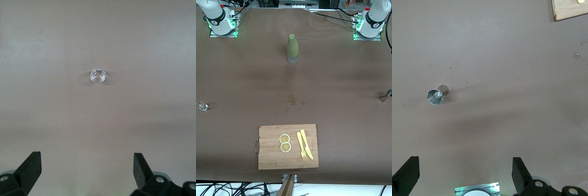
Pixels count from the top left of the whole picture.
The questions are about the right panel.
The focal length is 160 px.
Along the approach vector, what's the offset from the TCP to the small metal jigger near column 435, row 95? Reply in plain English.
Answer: 0.327 m from the fingertips.
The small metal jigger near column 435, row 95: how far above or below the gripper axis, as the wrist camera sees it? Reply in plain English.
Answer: A correction of 0.046 m up.
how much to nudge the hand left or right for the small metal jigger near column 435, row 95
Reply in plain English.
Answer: 0.117 m left to line up with the small metal jigger near column 435, row 95.
